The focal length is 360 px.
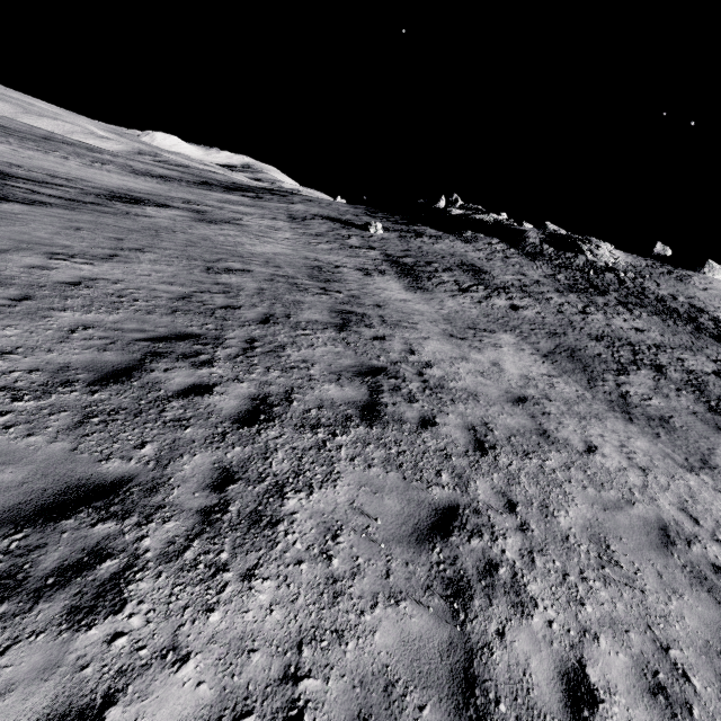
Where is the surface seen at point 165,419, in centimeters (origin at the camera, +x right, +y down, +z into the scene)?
(-268, 81, 494)

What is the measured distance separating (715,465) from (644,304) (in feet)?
82.7

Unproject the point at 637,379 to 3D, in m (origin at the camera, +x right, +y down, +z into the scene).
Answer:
(11.06, 0.74, 14.42)

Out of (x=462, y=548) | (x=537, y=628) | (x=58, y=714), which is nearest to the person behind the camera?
(x=58, y=714)

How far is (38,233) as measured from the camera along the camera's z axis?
10.0m

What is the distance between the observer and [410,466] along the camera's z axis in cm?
554

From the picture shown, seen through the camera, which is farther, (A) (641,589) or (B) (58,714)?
(A) (641,589)

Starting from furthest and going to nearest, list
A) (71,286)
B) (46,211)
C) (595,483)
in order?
(46,211) → (71,286) → (595,483)

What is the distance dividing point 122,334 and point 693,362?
23.9m

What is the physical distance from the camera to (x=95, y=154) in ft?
128

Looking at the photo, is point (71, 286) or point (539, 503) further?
point (71, 286)

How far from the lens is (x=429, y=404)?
764cm

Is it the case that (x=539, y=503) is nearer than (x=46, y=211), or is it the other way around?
(x=539, y=503)

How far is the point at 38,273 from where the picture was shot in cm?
789

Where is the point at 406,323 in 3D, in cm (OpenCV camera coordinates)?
(162, -130, 1280)

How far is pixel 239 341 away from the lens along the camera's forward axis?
25.1ft

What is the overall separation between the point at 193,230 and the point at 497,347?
14.3 m

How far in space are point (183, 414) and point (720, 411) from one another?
18129 millimetres

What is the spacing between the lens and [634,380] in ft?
46.8

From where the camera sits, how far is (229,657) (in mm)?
2795

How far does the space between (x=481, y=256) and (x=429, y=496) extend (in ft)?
112

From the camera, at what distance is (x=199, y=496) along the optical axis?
3.98 metres

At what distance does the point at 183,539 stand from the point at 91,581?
726mm
